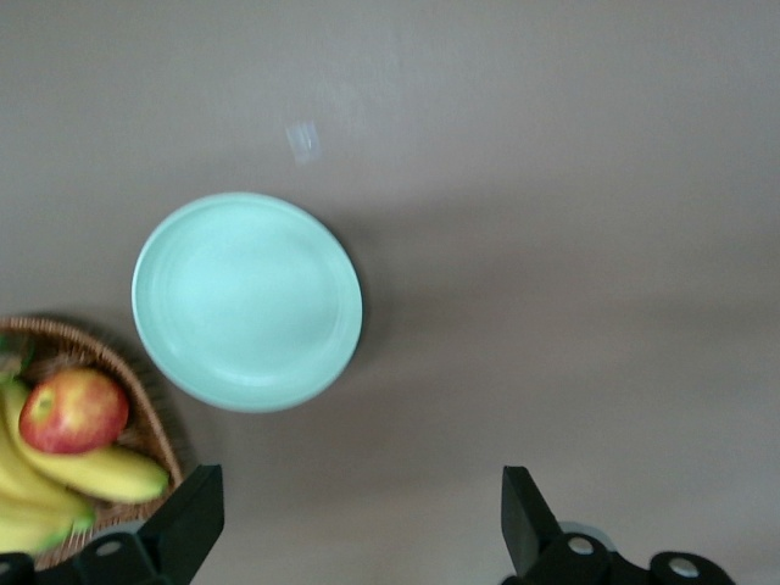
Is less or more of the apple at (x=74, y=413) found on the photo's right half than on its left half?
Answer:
less
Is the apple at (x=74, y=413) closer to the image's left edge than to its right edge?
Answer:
yes
